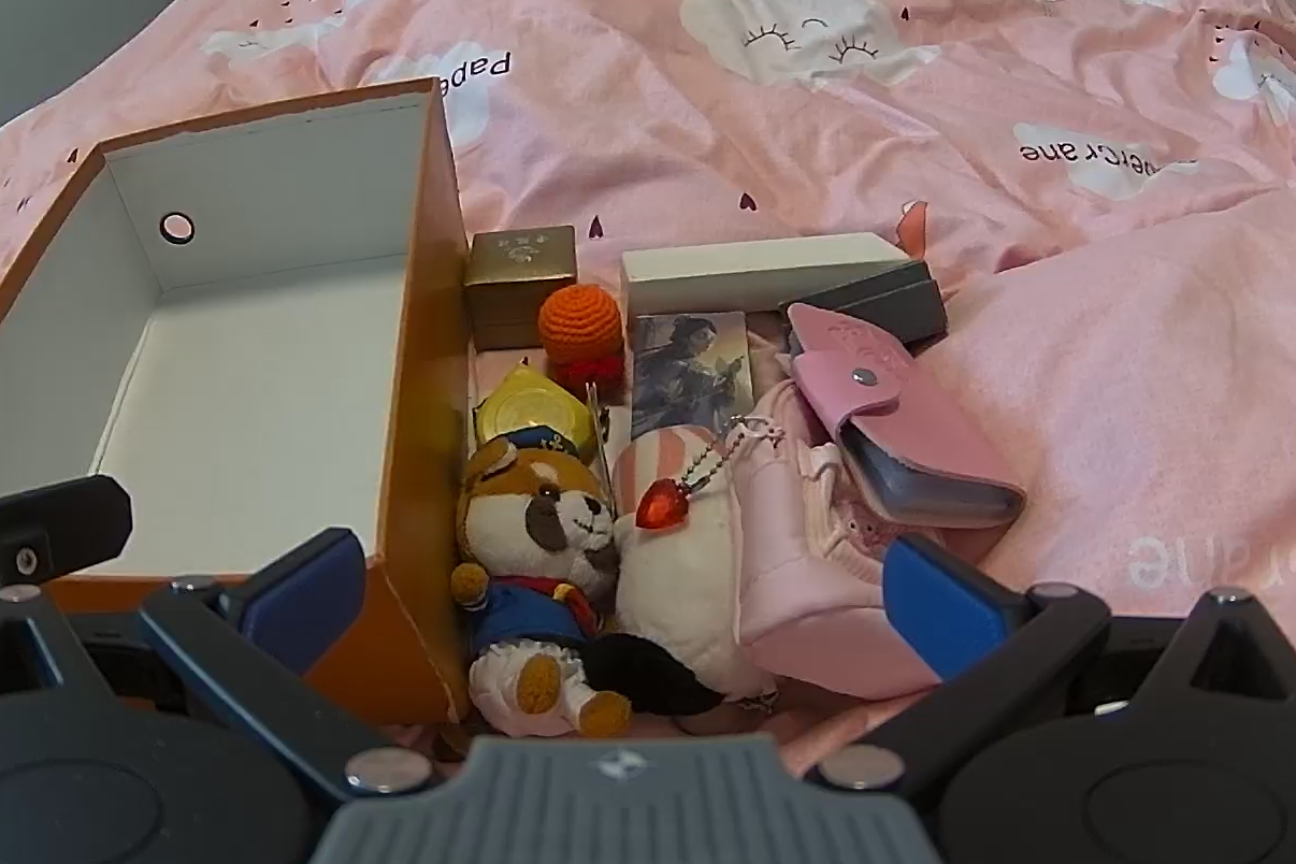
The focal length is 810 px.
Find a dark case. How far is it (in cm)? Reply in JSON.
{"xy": [876, 298], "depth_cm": 34.6}
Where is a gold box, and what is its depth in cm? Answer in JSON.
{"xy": [523, 284], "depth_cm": 41.1}
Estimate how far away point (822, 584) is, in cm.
22.3
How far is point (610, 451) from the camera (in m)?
0.374
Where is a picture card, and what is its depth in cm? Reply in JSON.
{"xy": [695, 374], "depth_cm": 38.1}
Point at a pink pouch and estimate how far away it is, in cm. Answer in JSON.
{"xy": [791, 569], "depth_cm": 22.9}
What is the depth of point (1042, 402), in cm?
28.6
